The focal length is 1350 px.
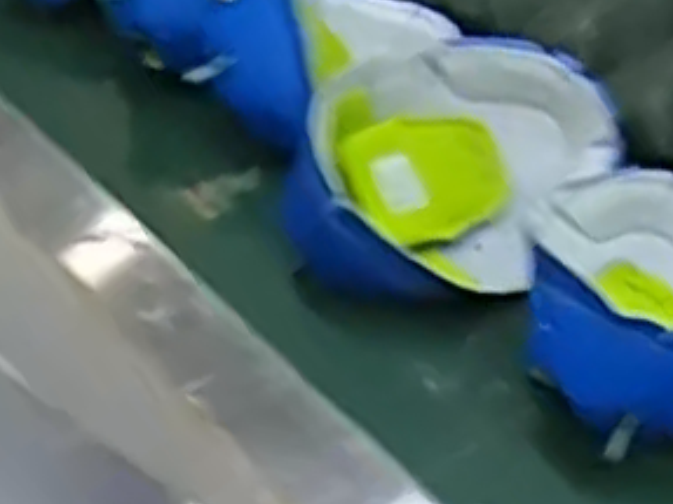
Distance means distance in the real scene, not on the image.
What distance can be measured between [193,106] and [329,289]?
226 mm

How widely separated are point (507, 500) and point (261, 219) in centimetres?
26.6

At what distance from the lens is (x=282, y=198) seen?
827mm

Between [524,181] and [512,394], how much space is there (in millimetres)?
152

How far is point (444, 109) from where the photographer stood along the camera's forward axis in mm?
818

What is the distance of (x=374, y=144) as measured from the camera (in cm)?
80.9

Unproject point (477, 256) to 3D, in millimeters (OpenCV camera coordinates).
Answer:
(87, 3, 830)

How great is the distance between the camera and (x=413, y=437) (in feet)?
2.38

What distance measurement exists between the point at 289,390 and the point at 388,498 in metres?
0.08

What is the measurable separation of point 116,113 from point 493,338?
0.40m

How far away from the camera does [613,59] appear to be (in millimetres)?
957

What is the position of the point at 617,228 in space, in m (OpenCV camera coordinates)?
(0.159, -0.013, 0.753)

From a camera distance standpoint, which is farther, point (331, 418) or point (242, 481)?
point (331, 418)

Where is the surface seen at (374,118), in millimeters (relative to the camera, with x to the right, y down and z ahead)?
(23, -80, 813)

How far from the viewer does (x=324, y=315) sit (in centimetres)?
81.1

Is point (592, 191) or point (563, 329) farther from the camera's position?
point (592, 191)

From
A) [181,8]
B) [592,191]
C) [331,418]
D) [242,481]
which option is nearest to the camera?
[242,481]

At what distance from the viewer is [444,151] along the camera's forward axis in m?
0.82

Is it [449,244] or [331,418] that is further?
[449,244]

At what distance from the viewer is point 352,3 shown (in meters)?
0.96

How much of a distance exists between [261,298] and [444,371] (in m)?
0.14

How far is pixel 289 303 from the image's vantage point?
82.8 centimetres

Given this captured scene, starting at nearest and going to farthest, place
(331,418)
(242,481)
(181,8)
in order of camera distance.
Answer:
(242,481), (331,418), (181,8)
